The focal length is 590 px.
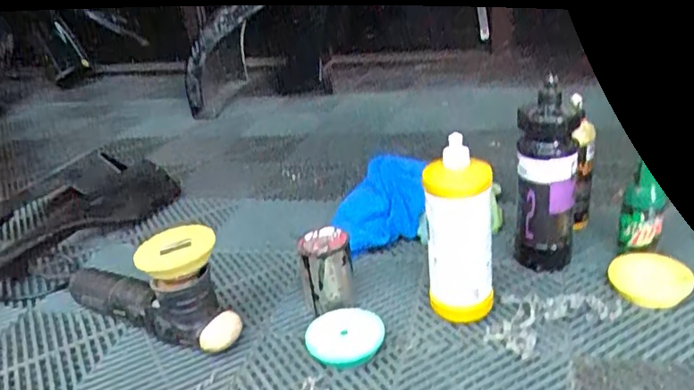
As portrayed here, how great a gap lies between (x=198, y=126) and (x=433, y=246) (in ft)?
4.50

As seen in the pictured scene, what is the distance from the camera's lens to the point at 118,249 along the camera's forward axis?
1095 millimetres

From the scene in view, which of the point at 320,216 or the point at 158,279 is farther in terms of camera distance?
the point at 320,216

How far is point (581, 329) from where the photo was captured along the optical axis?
0.74 meters

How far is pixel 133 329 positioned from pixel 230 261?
0.827ft

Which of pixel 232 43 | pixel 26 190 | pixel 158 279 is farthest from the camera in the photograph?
pixel 232 43

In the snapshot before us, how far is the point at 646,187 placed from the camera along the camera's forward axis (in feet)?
2.65

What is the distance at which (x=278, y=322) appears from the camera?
32.69 inches

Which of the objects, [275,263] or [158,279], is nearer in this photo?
[158,279]

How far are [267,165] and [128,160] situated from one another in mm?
541

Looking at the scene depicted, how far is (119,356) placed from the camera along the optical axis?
0.81 m

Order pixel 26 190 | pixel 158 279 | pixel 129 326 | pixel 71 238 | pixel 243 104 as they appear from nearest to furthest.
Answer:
pixel 158 279, pixel 129 326, pixel 71 238, pixel 26 190, pixel 243 104

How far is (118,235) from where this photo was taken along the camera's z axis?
1113 millimetres

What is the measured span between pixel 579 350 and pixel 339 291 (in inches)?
12.27

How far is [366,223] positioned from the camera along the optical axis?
0.99 m

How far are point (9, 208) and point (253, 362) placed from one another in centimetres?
80.1

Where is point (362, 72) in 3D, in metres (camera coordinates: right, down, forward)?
(0.066, -0.520, 2.505)

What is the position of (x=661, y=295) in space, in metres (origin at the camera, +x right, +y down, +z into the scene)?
(0.409, 0.131, 0.770)

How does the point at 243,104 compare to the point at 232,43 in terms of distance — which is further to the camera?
the point at 243,104

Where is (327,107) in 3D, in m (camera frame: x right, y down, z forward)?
(-0.048, -0.219, 1.486)

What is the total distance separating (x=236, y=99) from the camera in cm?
192.9

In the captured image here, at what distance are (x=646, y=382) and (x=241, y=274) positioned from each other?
1.916 feet

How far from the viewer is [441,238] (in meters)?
0.73
